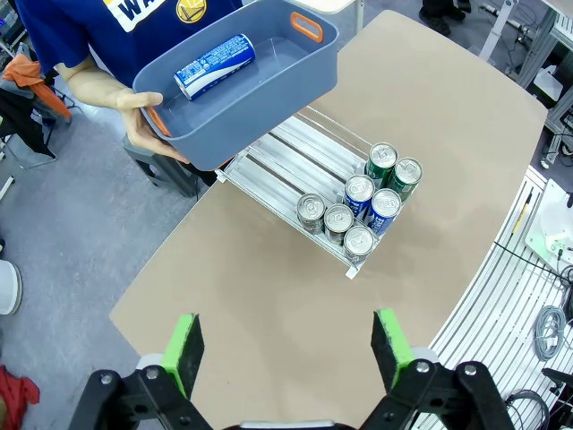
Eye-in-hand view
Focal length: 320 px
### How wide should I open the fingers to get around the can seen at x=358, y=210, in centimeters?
4.9 centimeters

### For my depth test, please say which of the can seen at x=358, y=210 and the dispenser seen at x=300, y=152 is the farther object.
The dispenser

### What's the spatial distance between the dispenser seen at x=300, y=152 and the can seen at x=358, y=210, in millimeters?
227 millimeters

